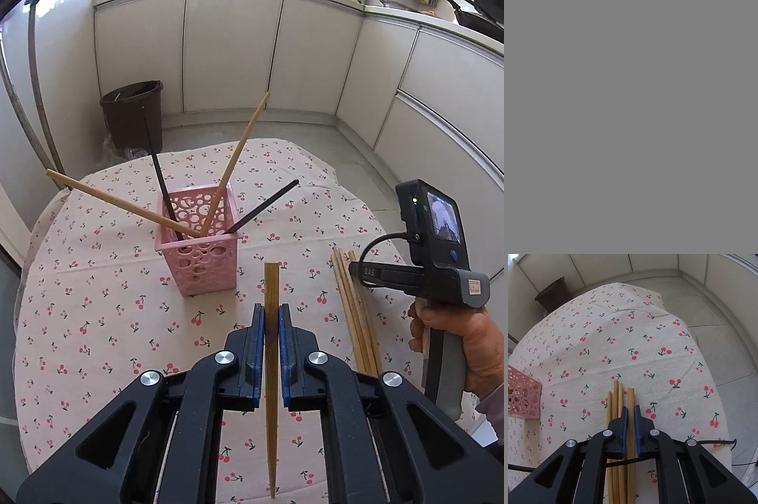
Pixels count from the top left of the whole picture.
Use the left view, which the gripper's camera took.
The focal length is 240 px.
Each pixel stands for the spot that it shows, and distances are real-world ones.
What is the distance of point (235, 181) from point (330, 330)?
0.910 feet

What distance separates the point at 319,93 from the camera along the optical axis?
1.002 meters

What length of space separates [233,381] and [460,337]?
0.616 feet

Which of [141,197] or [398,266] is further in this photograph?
[141,197]

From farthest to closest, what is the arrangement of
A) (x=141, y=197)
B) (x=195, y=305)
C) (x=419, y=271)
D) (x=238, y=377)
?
1. (x=141, y=197)
2. (x=195, y=305)
3. (x=419, y=271)
4. (x=238, y=377)

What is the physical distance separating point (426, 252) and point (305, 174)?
31.0 cm

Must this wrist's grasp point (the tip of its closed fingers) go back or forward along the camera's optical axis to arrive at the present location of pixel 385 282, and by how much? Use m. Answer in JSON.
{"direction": "forward", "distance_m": 0.050}

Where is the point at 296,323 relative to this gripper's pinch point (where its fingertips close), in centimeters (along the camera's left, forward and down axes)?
(-3.9, 13.4, 4.6)

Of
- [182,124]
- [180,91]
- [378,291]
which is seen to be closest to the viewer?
[378,291]

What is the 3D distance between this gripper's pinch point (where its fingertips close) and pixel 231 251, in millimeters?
103

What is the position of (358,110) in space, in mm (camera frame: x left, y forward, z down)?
(-496, 926, -689)

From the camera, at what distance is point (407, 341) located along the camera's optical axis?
24.9 centimetres

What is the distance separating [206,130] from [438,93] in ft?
3.279

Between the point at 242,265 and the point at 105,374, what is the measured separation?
0.726ft

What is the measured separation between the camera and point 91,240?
30.9cm

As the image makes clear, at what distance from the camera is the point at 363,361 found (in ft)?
0.763

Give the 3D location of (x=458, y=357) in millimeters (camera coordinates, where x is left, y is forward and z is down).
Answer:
(-166, 125, 87)

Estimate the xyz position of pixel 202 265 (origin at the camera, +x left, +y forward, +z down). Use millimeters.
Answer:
(48, 228, 12)

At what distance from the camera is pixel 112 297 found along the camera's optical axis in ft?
0.864

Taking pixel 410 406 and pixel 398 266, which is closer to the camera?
pixel 410 406

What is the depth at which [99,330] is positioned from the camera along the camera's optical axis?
23.5 cm

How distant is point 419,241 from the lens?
15.9 centimetres

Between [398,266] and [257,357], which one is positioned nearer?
[257,357]

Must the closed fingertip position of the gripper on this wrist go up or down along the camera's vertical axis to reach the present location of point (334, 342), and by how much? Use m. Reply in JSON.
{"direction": "down", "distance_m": 0.069}

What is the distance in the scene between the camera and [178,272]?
230 mm

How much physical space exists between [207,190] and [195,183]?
0.158 meters

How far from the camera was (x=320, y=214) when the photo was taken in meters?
0.366
